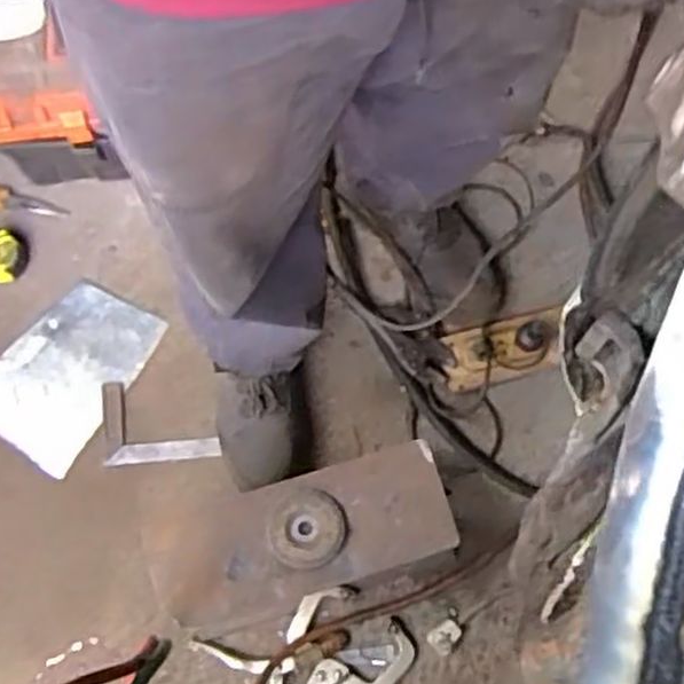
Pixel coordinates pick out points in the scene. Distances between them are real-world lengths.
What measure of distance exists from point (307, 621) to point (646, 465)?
92.3 centimetres

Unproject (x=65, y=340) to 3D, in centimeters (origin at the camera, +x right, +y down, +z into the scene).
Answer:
(-40.2, 0.0, 131.1)

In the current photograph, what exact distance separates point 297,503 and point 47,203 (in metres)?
0.700

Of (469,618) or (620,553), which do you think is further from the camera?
(469,618)

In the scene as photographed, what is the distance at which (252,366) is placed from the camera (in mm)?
1059

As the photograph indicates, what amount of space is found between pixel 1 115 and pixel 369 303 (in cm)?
55.3

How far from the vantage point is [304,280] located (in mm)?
916

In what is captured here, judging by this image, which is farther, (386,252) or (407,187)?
(386,252)

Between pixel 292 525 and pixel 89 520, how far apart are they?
0.409 m

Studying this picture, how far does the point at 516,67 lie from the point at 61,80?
27.13 inches

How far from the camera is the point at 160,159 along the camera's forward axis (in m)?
0.639

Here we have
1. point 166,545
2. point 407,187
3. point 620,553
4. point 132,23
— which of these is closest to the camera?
point 620,553

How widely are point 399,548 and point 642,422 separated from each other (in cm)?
66.5

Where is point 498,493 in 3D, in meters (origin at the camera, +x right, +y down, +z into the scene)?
(0.213, 0.206, 1.205)

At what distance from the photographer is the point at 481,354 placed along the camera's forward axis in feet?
4.045

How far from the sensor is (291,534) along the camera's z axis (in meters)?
0.936

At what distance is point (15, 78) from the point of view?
122.4 centimetres

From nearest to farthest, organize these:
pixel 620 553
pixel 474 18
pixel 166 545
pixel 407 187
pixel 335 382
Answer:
pixel 620 553 < pixel 474 18 < pixel 166 545 < pixel 407 187 < pixel 335 382

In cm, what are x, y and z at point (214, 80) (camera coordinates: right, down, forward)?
(-8.0, -16.2, 57.9)

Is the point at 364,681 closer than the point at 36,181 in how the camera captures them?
Yes

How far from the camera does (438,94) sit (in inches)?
33.59

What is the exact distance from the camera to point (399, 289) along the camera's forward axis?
1.312 m

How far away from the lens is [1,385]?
1290 mm
